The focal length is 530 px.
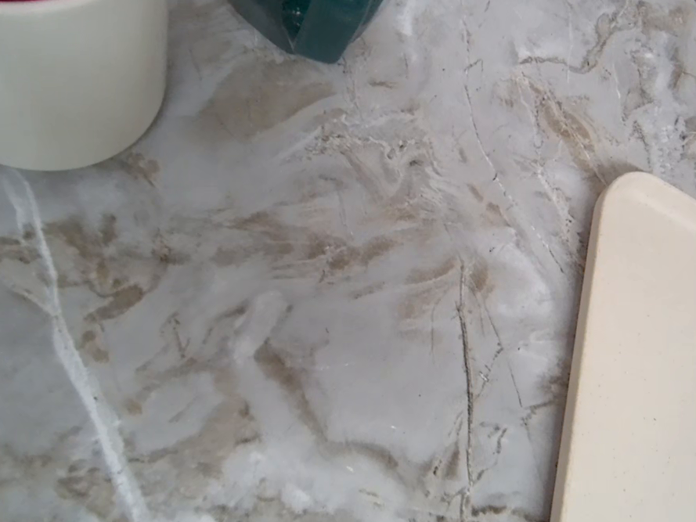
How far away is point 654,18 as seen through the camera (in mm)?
331

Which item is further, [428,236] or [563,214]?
[563,214]

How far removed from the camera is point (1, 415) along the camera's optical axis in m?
0.172

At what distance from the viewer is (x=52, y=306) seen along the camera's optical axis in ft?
0.606

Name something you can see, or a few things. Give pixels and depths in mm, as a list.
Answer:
- red-lined mug [8,73]: 141 mm
- worktop [211,333]: 198 mm

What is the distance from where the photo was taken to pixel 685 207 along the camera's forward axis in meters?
0.280

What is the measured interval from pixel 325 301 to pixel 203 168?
0.068 metres

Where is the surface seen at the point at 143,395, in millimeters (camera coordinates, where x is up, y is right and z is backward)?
(-44, -70, -185)

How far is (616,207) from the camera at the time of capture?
269 mm

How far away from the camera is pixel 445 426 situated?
0.702 ft

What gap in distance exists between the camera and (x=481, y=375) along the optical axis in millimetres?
225

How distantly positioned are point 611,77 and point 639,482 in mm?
210

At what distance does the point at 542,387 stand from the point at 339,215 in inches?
4.60

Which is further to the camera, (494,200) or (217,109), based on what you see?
(494,200)

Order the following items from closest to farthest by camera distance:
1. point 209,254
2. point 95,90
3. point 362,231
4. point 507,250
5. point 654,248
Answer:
point 95,90
point 209,254
point 362,231
point 507,250
point 654,248

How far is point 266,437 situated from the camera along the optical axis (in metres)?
0.193

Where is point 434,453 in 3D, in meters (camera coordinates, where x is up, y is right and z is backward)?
(-0.074, 0.036, -0.210)
